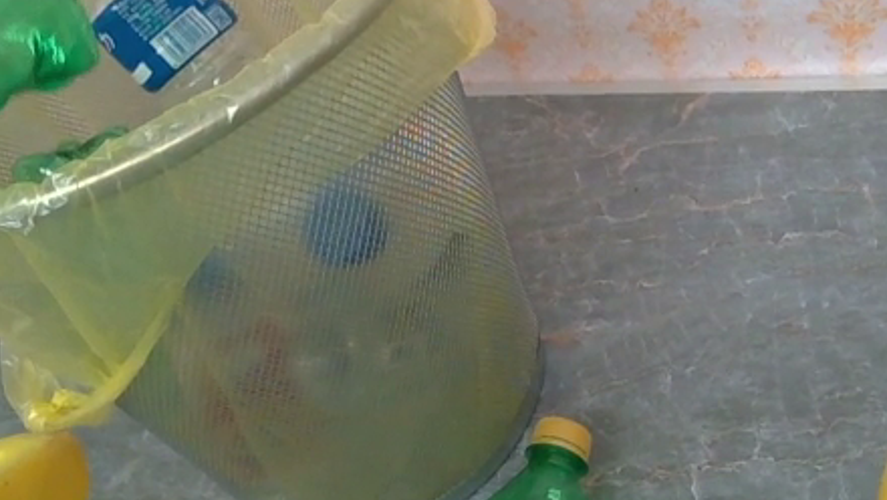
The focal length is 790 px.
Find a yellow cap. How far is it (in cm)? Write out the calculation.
Location: (553, 430)
Edges: (536, 427), (592, 444)
Span in pixels = √((592 − 536)² + (444 − 427)²) = 59 px
True span ≈ 2.9 cm
Depth = focal length × true span / span in pixels = 790 × 2.9 / 59 = 38.8 cm
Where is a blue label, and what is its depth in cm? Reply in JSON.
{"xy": [168, 17], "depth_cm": 39.6}
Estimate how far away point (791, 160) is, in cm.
55.0
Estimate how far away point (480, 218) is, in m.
0.379
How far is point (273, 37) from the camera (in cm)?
45.6
